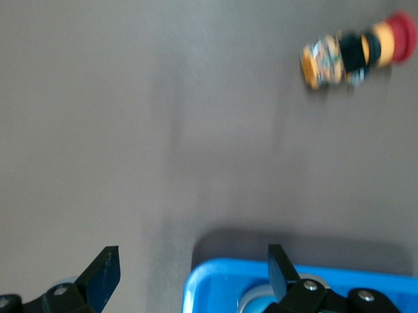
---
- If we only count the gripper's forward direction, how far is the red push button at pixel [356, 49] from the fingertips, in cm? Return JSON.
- {"estimate_cm": 4.5}
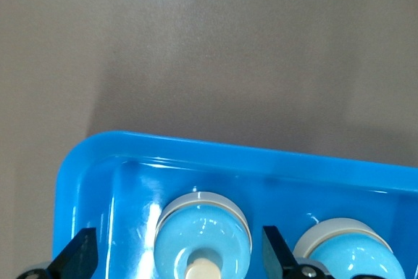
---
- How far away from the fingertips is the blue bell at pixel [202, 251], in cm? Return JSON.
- {"estimate_cm": 2.1}
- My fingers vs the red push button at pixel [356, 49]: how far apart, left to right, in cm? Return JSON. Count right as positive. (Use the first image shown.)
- {"right_cm": 12.4}
